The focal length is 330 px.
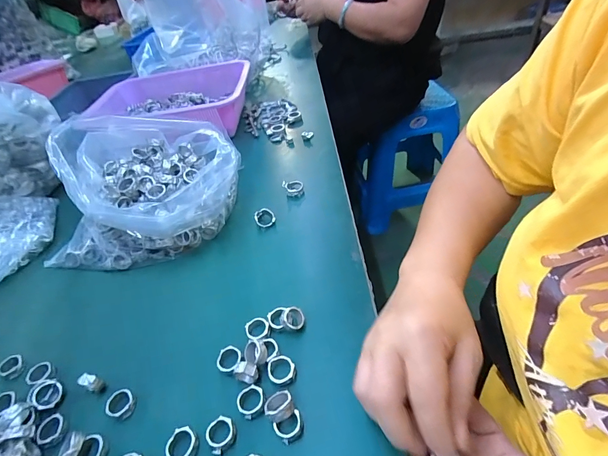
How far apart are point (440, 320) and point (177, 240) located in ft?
0.967

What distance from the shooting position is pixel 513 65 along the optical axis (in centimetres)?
187.2

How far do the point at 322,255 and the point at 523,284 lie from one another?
20.1cm

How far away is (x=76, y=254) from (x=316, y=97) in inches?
18.87

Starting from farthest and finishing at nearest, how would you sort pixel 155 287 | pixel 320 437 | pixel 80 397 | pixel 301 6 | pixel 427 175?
pixel 427 175
pixel 301 6
pixel 155 287
pixel 80 397
pixel 320 437

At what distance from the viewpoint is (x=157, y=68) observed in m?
0.690

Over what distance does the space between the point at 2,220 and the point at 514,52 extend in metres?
2.368

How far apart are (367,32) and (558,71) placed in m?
0.678

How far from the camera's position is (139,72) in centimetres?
73.8

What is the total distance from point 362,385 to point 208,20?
38.56 inches

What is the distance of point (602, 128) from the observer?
176 mm

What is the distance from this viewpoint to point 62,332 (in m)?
0.353

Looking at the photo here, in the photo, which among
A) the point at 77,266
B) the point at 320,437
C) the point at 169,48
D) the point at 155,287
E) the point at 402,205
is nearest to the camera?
the point at 320,437

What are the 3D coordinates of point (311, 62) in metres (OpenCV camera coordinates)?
(0.018, -0.396, 0.782)

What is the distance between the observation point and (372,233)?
50.73 inches

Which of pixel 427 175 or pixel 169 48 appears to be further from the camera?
pixel 427 175

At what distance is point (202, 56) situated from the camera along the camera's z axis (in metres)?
0.682

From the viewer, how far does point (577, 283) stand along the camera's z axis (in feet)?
0.614

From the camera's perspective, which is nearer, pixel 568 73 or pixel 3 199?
pixel 568 73

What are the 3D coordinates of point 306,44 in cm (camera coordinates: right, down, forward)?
(0.7, -52.0, 92.1)

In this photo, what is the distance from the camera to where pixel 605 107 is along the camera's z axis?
173 millimetres

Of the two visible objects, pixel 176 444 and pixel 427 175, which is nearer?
pixel 176 444

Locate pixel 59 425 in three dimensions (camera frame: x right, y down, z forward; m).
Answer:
(-0.200, 0.161, 0.274)
